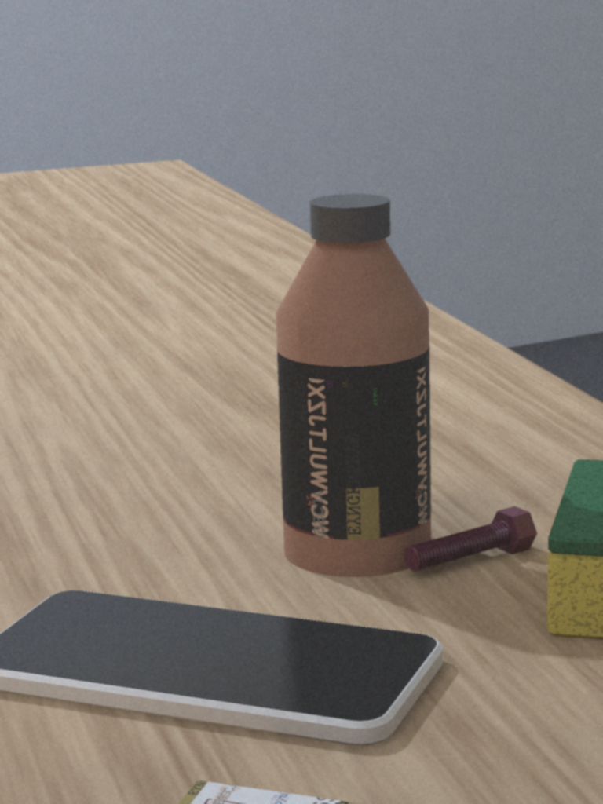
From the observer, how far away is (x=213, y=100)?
412.0 cm

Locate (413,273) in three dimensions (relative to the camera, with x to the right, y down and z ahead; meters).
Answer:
(0.279, -0.321, 4.480)

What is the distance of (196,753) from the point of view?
0.547m

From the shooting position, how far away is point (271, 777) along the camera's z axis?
1.740 ft

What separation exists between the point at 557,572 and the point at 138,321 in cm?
52.2

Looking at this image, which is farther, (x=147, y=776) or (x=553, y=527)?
(x=553, y=527)

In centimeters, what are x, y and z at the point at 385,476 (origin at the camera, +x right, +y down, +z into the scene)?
(3.1, 2.8, 67.1)

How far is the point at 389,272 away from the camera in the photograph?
0.664 m

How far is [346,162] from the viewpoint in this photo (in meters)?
4.318

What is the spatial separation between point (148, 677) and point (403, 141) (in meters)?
3.878

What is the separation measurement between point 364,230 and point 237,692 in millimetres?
185

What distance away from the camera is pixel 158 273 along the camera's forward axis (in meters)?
1.220

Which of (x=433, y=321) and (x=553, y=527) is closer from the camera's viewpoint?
(x=553, y=527)

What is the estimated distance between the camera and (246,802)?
0.452m

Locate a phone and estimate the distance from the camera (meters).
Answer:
(219, 666), 0.587 meters

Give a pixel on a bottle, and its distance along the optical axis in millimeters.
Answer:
(353, 397), 660 millimeters

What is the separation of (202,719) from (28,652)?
0.240ft

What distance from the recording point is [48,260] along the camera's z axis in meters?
1.275

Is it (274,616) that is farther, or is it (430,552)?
(430,552)
